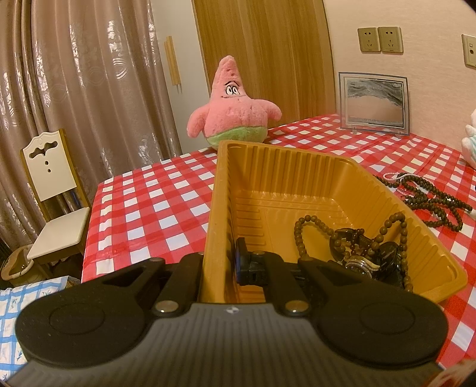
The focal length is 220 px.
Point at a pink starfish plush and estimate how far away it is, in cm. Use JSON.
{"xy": [232, 116], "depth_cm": 49.5}
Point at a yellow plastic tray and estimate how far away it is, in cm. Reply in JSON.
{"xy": [265, 187], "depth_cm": 32.1}
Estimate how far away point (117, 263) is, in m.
0.262
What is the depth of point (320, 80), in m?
0.711
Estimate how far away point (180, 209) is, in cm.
36.4
